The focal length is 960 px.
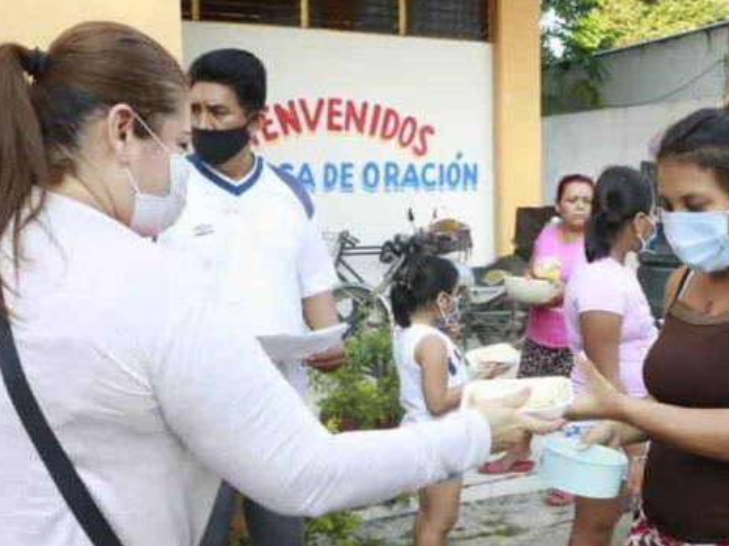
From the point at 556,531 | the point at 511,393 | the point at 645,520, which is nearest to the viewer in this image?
the point at 511,393

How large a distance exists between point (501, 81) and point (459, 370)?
5.61 m

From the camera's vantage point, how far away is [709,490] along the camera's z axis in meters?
2.05

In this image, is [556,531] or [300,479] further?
[556,531]

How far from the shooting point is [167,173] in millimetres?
1440

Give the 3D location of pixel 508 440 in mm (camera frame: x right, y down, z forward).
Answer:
(251, 293, 1652)

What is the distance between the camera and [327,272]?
3.08 meters

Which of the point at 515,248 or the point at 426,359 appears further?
the point at 515,248

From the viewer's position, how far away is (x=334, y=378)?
4666 mm

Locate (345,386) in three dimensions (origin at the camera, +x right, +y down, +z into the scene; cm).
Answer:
(-9, 54, 458)

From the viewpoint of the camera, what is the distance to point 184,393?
3.95 ft

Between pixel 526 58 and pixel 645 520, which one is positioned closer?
pixel 645 520

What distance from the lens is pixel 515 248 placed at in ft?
28.0

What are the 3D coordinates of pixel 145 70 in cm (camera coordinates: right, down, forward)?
(-30, -28, 135)

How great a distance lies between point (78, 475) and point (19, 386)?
0.14 meters

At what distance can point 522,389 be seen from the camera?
1.90 m

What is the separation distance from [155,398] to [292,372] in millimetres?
1678

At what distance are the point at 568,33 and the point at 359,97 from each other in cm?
648

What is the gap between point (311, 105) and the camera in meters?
8.14

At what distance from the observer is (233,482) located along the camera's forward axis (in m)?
1.28

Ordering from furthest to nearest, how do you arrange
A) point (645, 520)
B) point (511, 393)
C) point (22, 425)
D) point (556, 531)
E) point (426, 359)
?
1. point (556, 531)
2. point (426, 359)
3. point (645, 520)
4. point (511, 393)
5. point (22, 425)

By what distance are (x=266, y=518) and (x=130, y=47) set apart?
6.44 ft

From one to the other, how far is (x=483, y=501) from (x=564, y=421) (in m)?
3.15
